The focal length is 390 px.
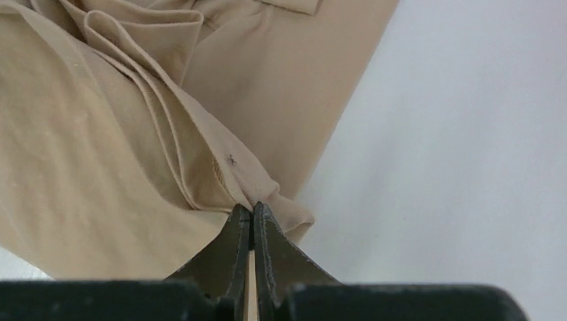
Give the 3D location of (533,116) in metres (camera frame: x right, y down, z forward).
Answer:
(0.188, -0.033, 0.306)

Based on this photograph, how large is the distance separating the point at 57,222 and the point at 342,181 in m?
0.186

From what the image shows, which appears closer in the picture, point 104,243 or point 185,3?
point 104,243

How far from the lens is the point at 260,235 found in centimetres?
10.7

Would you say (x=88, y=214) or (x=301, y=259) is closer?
(x=301, y=259)

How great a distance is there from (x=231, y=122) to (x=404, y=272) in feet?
0.515

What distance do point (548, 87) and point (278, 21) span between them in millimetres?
214

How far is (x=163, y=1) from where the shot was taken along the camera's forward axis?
0.271m

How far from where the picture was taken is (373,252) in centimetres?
26.9

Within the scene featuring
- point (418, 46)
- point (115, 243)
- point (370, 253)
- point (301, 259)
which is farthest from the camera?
point (418, 46)

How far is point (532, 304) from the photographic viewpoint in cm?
27.8

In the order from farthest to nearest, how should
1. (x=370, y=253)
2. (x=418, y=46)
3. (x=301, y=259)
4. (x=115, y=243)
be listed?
(x=418, y=46) > (x=370, y=253) > (x=115, y=243) > (x=301, y=259)

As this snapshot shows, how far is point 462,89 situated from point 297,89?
12.6 cm

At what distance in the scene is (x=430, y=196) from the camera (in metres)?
0.282

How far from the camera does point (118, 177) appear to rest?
0.214 m

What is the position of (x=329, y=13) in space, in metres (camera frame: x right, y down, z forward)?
(0.034, -0.110, 0.296)

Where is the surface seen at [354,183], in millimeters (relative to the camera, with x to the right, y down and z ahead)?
(49, 16, 276)

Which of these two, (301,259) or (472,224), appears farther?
(472,224)

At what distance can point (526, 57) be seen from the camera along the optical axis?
0.315 m

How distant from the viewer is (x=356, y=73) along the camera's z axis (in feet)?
0.956

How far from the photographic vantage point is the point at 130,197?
21.4cm

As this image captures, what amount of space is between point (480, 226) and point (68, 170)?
0.277 metres

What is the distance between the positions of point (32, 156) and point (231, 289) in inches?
8.42
